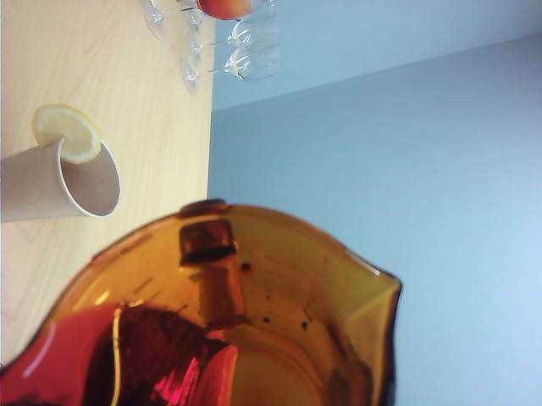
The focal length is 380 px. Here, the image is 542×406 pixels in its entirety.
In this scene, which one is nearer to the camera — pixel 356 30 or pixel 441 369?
pixel 441 369

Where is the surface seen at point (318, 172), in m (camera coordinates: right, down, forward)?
(0.235, -0.162, 2.101)

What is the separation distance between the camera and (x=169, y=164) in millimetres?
666

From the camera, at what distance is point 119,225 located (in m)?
0.50

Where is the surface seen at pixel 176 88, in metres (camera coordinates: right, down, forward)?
(-0.195, -0.223, 0.758)

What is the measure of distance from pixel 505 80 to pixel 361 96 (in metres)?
0.76

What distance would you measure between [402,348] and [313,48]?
168.1cm

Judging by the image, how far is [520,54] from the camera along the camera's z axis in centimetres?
215.0

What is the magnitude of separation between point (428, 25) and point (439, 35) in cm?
9.4

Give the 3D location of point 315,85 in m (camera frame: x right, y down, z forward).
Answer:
(0.256, -0.750, 2.492)

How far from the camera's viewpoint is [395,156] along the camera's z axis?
2027mm

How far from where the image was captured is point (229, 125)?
253.8 cm

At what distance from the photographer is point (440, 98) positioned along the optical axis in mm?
2149

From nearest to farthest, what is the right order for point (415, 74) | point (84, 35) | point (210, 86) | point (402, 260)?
1. point (84, 35)
2. point (210, 86)
3. point (402, 260)
4. point (415, 74)

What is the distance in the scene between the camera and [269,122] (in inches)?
96.33

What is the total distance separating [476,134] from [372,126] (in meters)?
0.53

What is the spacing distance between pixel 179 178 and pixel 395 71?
2.05 m

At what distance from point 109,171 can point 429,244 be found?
162.2 centimetres

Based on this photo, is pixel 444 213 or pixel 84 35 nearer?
pixel 84 35

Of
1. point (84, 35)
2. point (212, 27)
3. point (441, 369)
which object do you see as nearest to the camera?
point (84, 35)

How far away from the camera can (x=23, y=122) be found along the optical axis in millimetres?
373

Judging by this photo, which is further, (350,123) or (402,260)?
(350,123)

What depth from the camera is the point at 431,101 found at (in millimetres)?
2161
